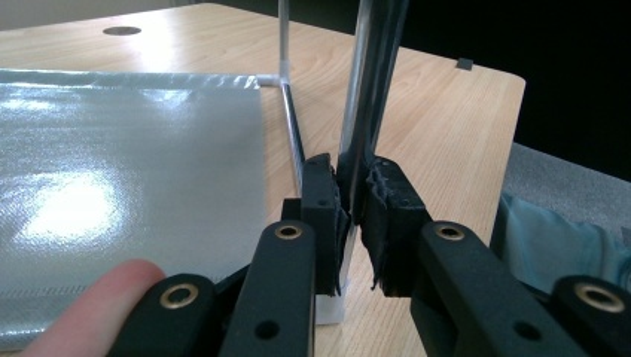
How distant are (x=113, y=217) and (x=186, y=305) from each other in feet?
0.513

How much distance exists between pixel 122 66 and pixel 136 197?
234 mm

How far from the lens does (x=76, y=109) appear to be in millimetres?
274

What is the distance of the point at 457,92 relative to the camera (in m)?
0.372

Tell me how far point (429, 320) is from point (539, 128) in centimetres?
123.2

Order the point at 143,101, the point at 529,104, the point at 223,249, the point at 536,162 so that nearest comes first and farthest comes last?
the point at 223,249 < the point at 143,101 < the point at 529,104 < the point at 536,162

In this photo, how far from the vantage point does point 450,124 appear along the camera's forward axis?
1.015ft

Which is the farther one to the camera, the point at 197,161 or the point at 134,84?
the point at 134,84

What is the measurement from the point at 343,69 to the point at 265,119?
0.163 metres

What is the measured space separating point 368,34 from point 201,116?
9.32 inches

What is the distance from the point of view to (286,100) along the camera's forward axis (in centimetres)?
31.5

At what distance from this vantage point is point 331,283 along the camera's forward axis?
3.21 inches

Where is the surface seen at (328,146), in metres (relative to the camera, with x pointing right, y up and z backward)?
(0.010, 0.026, -0.259)

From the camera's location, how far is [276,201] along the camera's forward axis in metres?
0.204

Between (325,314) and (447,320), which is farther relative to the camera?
(325,314)

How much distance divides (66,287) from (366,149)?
0.152 metres

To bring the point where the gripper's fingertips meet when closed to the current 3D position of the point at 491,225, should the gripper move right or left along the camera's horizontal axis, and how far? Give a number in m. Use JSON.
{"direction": "right", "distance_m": 0.102}

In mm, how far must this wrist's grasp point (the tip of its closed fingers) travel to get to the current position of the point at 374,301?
74

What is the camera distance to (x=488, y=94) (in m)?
0.377

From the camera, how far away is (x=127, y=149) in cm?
23.5

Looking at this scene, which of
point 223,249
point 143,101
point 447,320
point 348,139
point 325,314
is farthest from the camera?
point 143,101

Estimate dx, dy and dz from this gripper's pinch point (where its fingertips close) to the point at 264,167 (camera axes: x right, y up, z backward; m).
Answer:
(-0.046, 0.010, -0.119)

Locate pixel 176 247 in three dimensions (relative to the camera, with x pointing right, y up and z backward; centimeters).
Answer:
(-7.3, -3.6, -17.0)

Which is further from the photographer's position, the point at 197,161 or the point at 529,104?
the point at 529,104

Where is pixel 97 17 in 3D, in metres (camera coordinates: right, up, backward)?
(-1.002, 0.745, -1.475)

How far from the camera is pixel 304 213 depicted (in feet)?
0.259

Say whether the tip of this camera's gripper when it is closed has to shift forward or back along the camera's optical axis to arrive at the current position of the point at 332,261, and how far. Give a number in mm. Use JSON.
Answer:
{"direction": "back", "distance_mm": 32}
